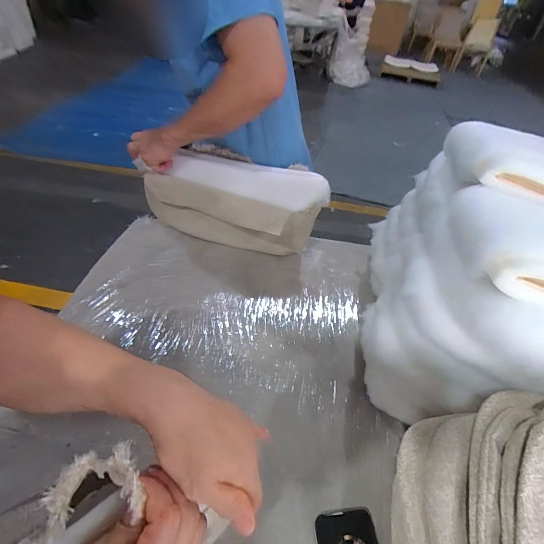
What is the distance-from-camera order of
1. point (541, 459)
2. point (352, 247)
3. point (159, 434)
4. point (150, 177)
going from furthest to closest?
1. point (352, 247)
2. point (150, 177)
3. point (541, 459)
4. point (159, 434)

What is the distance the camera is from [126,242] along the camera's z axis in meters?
0.821

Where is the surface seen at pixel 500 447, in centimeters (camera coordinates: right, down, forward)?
(23.3, 17.9, 31.4)

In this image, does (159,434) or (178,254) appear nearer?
(159,434)

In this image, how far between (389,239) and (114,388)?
57.2 cm

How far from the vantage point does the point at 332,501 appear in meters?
0.460

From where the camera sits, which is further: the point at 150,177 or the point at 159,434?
the point at 150,177

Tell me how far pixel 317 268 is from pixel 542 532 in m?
0.601

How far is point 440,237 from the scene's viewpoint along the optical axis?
1.363ft

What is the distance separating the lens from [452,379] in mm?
422

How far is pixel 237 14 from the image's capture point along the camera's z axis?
46.9 centimetres

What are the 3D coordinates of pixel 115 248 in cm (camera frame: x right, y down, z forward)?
(-40.7, -6.1, 80.1)

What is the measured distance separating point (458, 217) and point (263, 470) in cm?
45.7

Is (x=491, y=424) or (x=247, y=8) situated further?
(x=247, y=8)

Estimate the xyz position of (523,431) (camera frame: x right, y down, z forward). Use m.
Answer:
(0.257, 0.164, 0.315)

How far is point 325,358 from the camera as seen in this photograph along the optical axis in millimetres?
662

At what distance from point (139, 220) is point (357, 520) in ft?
2.769

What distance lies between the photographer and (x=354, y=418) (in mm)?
560

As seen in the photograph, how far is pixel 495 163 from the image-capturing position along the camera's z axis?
42.0 centimetres

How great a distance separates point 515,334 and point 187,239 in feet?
2.366

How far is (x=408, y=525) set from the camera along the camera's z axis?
0.992 feet

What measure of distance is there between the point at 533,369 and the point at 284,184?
536mm

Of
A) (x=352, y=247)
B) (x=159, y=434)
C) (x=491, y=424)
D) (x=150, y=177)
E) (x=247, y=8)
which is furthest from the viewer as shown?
(x=352, y=247)
